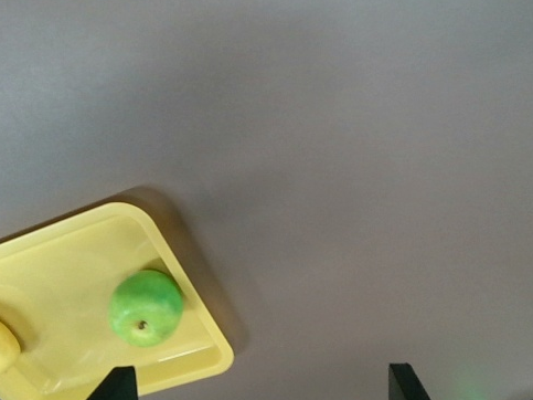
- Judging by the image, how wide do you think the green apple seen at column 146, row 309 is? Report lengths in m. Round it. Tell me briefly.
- The estimated width of the green apple seen at column 146, row 309 is 0.08 m.
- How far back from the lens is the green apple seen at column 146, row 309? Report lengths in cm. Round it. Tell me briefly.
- The green apple seen at column 146, row 309 is at a depth of 45 cm.
